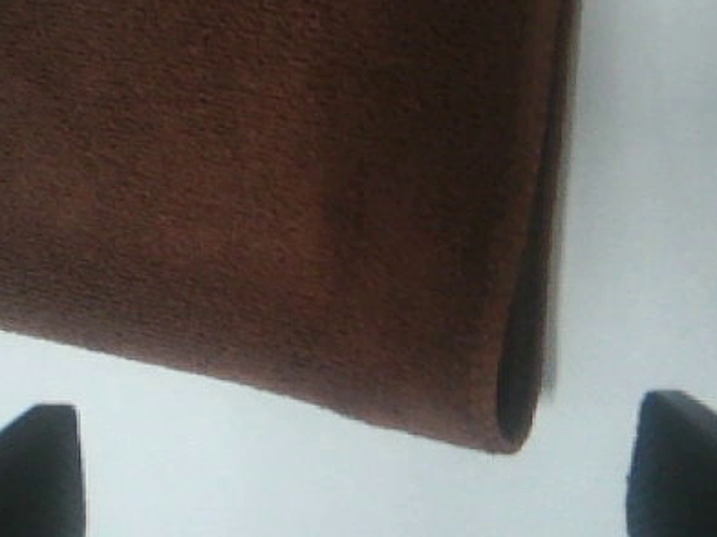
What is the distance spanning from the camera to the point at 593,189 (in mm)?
157

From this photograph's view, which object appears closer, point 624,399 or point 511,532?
point 624,399

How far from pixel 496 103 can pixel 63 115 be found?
3.45 inches

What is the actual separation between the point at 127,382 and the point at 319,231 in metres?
0.074

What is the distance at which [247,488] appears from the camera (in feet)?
0.711

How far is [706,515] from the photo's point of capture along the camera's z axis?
100mm

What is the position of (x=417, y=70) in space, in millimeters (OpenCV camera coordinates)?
(10, -33, 150)

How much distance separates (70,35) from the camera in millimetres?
173

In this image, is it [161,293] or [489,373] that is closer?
[489,373]

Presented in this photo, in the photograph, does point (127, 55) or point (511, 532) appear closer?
point (127, 55)

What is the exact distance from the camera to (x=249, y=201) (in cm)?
17.4

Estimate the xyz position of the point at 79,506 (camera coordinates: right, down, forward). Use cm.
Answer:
(-3.6, 3.1, 12.0)

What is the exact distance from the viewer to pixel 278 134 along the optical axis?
0.168 meters

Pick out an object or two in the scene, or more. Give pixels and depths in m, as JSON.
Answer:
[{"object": "towel", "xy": [169, 95], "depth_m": 0.172}]

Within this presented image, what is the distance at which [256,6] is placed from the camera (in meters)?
0.158

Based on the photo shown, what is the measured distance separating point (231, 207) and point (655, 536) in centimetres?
9.8

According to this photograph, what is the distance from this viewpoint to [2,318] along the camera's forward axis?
20.2 centimetres

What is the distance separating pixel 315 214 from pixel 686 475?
3.36 inches
